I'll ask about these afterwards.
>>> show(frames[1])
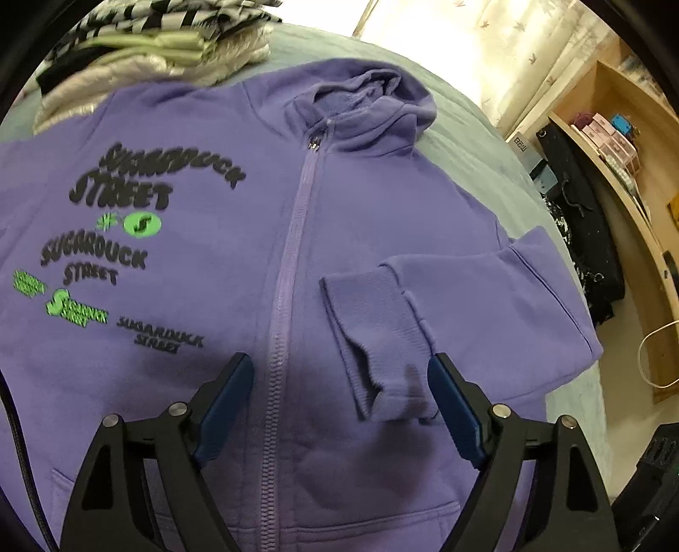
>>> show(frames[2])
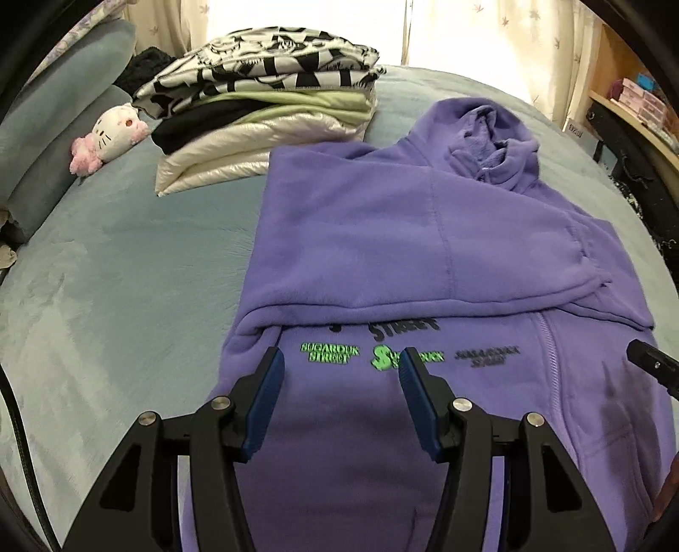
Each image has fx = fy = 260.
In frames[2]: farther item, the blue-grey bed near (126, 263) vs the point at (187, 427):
The blue-grey bed near (126, 263)
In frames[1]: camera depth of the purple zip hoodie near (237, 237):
0.150 m
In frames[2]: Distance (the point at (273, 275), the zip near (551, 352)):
0.217 m
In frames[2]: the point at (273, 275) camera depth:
0.176 m
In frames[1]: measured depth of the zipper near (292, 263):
0.155 m
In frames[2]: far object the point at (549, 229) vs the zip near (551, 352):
The point at (549, 229)
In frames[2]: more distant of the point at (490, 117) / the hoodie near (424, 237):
The point at (490, 117)
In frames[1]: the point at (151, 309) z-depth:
0.108 m
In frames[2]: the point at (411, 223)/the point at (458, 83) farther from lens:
The point at (458, 83)
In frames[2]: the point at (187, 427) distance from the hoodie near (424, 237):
0.194 m
